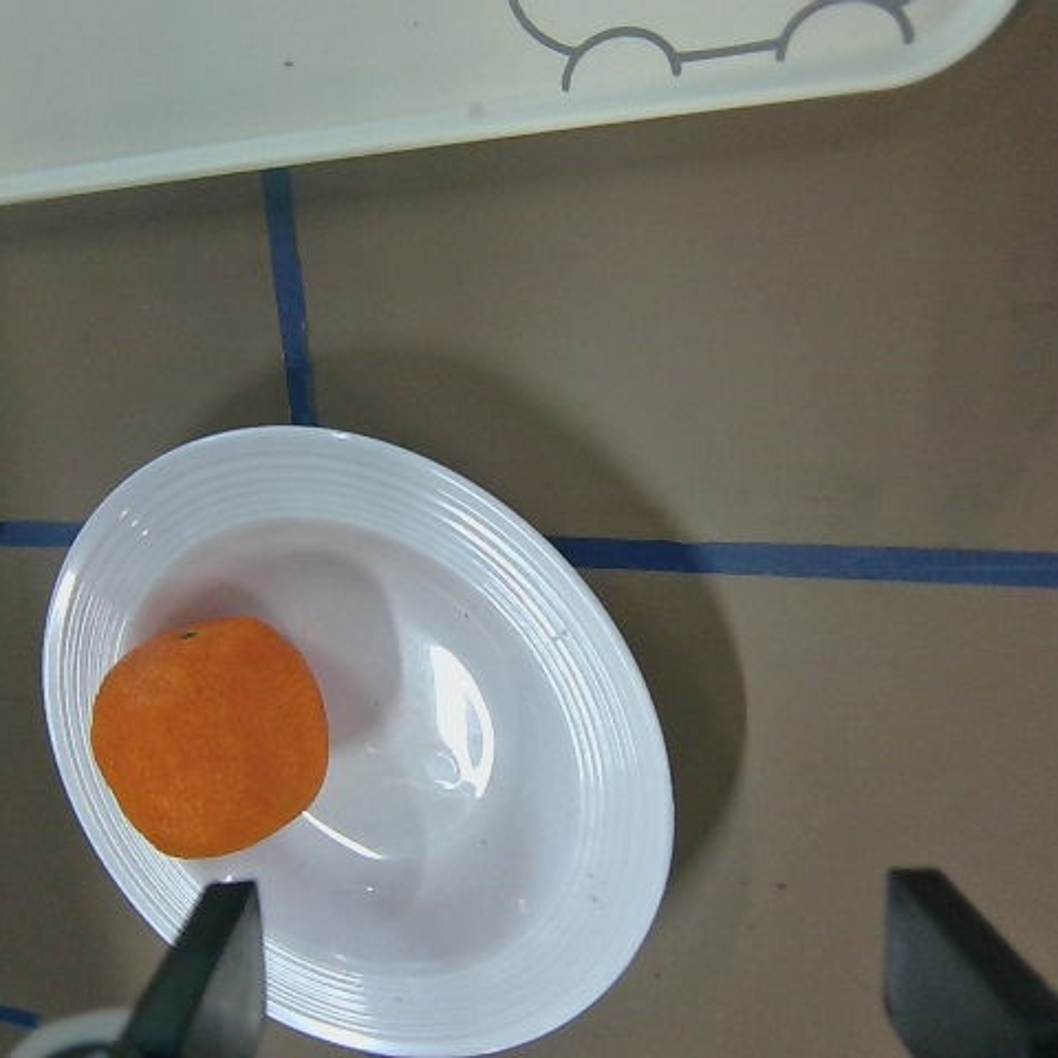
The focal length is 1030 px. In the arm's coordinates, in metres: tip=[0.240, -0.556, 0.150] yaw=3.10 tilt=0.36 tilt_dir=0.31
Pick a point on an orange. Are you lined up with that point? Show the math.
Orange: pixel (210, 732)
Where the gripper would land: (711, 602)
Gap right in the image ≈ -0.138 m
Gap up in the image ≈ -0.034 m
Image right, in the arm's axes = (cos(yaw), sin(yaw)) = (cos(3.10), sin(3.10)) = (-0.999, 0.042)
Image up, in the arm's axes = (-sin(yaw), cos(yaw)) = (-0.042, -0.999)
Move = gap right × image right + gap up × image up = -0.138 × (-0.999, 0.042) + (-0.034) × (-0.042, -0.999) = (0.139, 0.028) m
Goal = tip + move = (0.240, -0.556) + (0.139, 0.028) = (0.379, -0.528) m
Distance to move = √(0.139² + 0.028²) = 0.142 m
Lined up (within 0.02 m)? 0.142 ≥ 0.02, so no
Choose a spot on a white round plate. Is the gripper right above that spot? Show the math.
White round plate: pixel (466, 887)
Where the gripper would land: (711, 602)
Gap right in the image ≈ -0.080 m
Gap up in the image ≈ -0.106 m
Image right, in the arm's axes = (cos(yaw), sin(yaw)) = (cos(3.10), sin(3.10)) = (-0.999, 0.042)
Image up, in the arm's axes = (-sin(yaw), cos(yaw)) = (-0.042, -0.999)
Move = gap right × image right + gap up × image up = -0.080 × (-0.999, 0.042) + (-0.106) × (-0.042, -0.999) = (0.084, 0.103) m
Goal = tip + move = (0.240, -0.556) + (0.084, 0.103) = (0.324, -0.453) m
Distance to move = √(0.084² + 0.103²) = 0.133 m
Lined up (within 0.02 m)? 0.133 ≥ 0.02, so no
